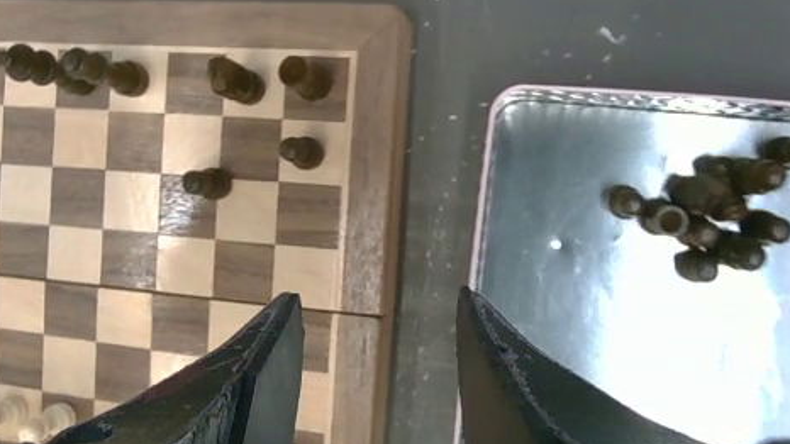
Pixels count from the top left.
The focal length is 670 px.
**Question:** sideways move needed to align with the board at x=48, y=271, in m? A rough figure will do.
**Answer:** Left 0.17m

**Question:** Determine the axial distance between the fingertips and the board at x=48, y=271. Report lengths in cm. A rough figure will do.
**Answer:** Around 12cm

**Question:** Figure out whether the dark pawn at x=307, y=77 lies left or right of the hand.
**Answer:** Left

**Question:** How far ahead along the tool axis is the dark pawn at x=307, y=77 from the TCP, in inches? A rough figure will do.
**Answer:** Around 6in

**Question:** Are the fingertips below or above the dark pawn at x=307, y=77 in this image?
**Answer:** Below

